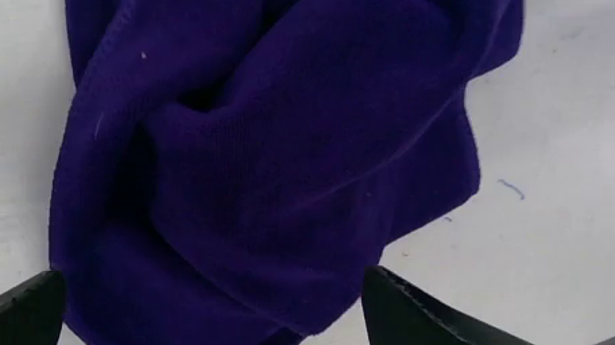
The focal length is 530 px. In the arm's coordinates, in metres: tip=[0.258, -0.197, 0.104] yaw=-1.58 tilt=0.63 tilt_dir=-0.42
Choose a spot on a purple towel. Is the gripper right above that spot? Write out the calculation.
Purple towel: pixel (283, 23)
Spot straight below the gripper: (185, 227)
Gap right in the image ≈ 0.031 m
Gap up in the image ≈ 0.069 m
Image right, in the arm's axes = (cos(yaw), sin(yaw)) = (cos(-1.58), sin(-1.58)) = (-0.009, -1.000)
Image up, in the arm's axes = (-sin(yaw), cos(yaw)) = (1.000, -0.009)
Move = gap right × image right + gap up × image up = 0.031 × (-0.009, -1.000) + 0.069 × (1.000, -0.009) = (0.069, -0.032) m
New position = tip + move = (0.258, -0.197) + (0.069, -0.032) = (0.327, -0.229) m
Distance to move = √(0.069² + (-0.032)²) = 0.076 m
Lined up (within 0.02 m)? 0.076 ≥ 0.02, so no
